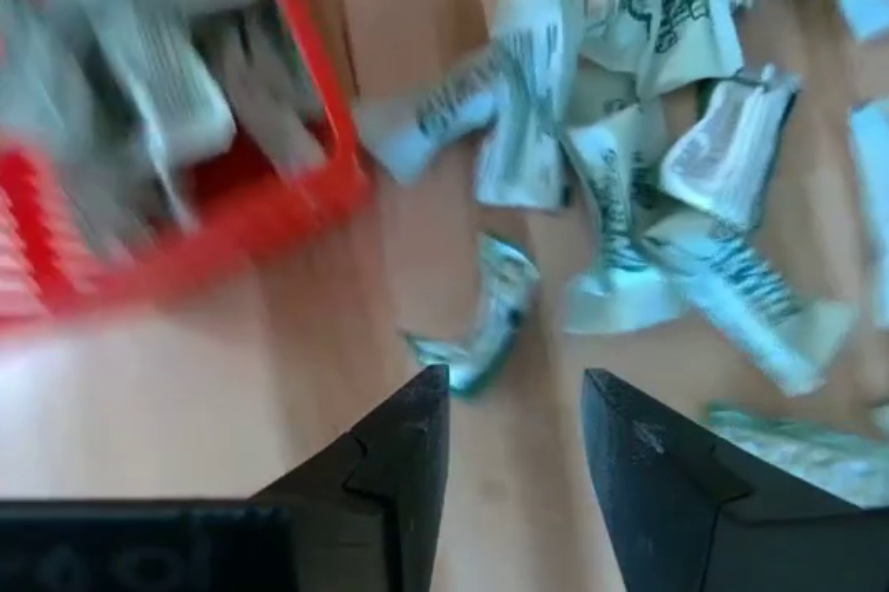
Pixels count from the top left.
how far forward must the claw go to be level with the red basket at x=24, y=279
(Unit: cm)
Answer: Still 4.2 centimeters.
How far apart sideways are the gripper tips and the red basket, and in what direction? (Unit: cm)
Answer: Should be 13.4 centimeters to the left.
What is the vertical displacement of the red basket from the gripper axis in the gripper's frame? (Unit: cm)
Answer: Approximately 1.2 centimeters up.
